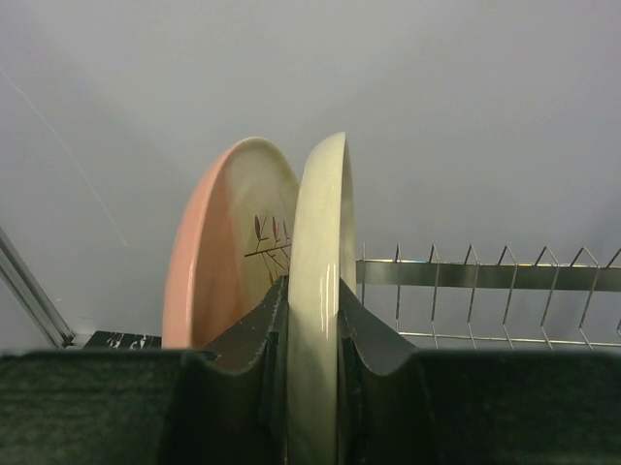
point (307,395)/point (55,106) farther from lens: point (55,106)
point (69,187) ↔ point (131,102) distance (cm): 18.9
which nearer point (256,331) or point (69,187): point (256,331)
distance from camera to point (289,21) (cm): 38.3
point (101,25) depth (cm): 41.0
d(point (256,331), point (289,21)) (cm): 37.9
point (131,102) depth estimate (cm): 45.8
